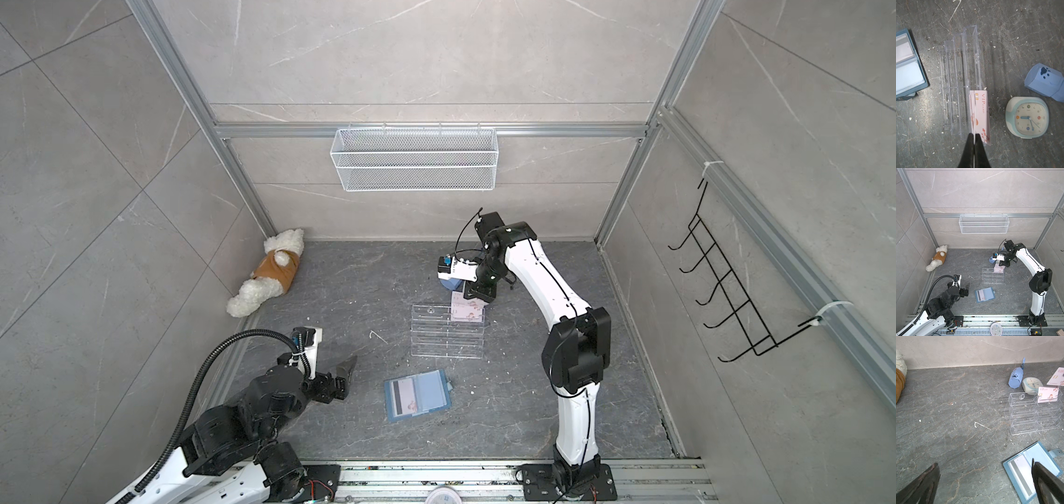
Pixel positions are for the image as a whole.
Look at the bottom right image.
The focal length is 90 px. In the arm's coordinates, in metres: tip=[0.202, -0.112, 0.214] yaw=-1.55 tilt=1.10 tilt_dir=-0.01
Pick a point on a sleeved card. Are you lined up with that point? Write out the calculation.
Sleeved card: pixel (1020, 471)
Going straight down, the gripper lands at: (981, 482)
Gap right in the picture ≈ 0.112 m
Gap up in the picture ≈ 0.025 m
Picture right, in the arm's axes = (cos(yaw), sin(yaw)) = (cos(-1.55), sin(-1.55)) = (0.021, -1.000)
Picture up, in the arm's axes = (-sin(yaw), cos(yaw)) = (1.000, 0.021)
Move = gap right * picture right + gap up * picture up = 0.112 * (0.021, -1.000) + 0.025 * (1.000, 0.021) = (0.027, -0.111) m
Goal = tip + move = (0.202, -0.112) + (0.027, -0.111) = (0.229, -0.223) m
Distance to move = sqrt(0.027^2 + (-0.111)^2) = 0.114 m
Lined up (within 0.02 m)? 0.114 >= 0.02, so no
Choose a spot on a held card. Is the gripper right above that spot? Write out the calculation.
Held card: pixel (1062, 379)
Going straight down, the gripper lands at: (981, 482)
Gap right in the picture ≈ 0.241 m
Gap up in the picture ≈ 0.238 m
Picture right, in the arm's axes = (cos(yaw), sin(yaw)) = (cos(-1.55), sin(-1.55)) = (0.021, -1.000)
Picture up, in the arm's axes = (-sin(yaw), cos(yaw)) = (1.000, 0.021)
Move = gap right * picture right + gap up * picture up = 0.241 * (0.021, -1.000) + 0.238 * (1.000, 0.021) = (0.243, -0.236) m
Goal = tip + move = (0.202, -0.112) + (0.243, -0.236) = (0.445, -0.348) m
Distance to move = sqrt(0.243^2 + (-0.236)^2) = 0.339 m
Lined up (within 0.02 m)? 0.339 >= 0.02, so no
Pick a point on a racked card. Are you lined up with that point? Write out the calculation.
Racked card: pixel (1048, 395)
Going straight down, the gripper lands at: (981, 482)
Gap right in the picture ≈ 0.240 m
Gap up in the picture ≈ 0.246 m
Picture right, in the arm's axes = (cos(yaw), sin(yaw)) = (cos(-1.55), sin(-1.55)) = (0.021, -1.000)
Picture up, in the arm's axes = (-sin(yaw), cos(yaw)) = (1.000, 0.021)
Move = gap right * picture right + gap up * picture up = 0.240 * (0.021, -1.000) + 0.246 * (1.000, 0.021) = (0.251, -0.235) m
Goal = tip + move = (0.202, -0.112) + (0.251, -0.235) = (0.453, -0.347) m
Distance to move = sqrt(0.251^2 + (-0.235)^2) = 0.344 m
Lined up (within 0.02 m)? 0.344 >= 0.02, so no
